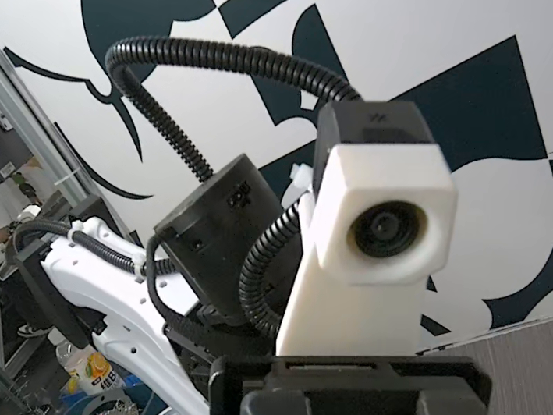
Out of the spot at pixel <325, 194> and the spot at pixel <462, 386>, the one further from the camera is the spot at pixel <462, 386>.
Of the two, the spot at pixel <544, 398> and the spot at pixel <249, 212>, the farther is the spot at pixel <544, 398>.
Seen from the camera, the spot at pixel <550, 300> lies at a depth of 70 cm.
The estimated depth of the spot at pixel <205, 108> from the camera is 67 cm.
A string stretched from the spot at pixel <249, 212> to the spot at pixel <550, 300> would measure 60 cm.
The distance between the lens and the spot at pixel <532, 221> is 66 cm.
